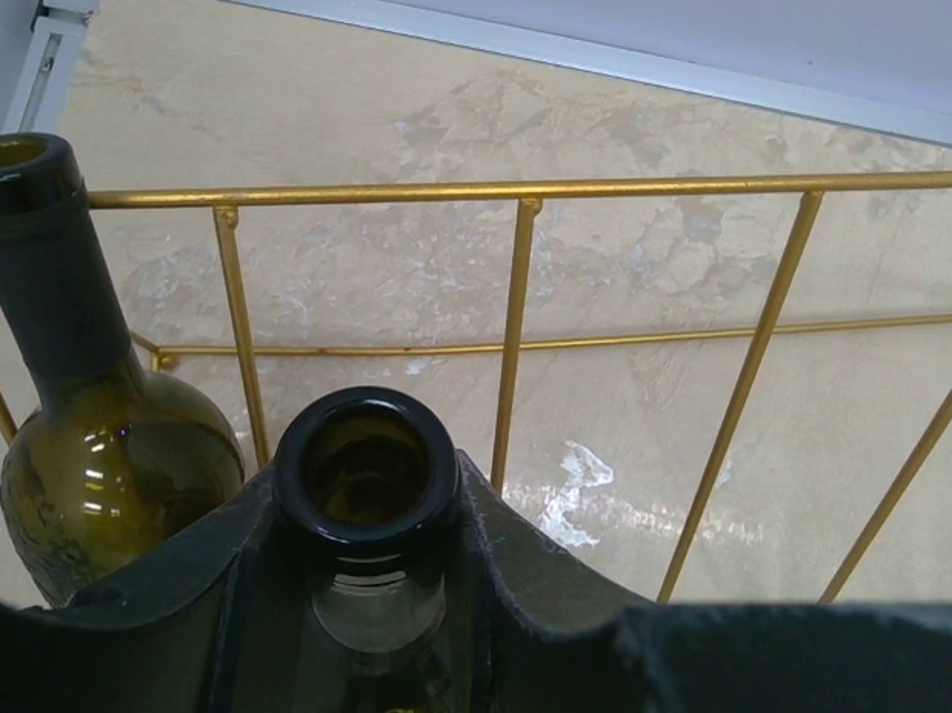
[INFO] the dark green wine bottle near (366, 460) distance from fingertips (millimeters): 20
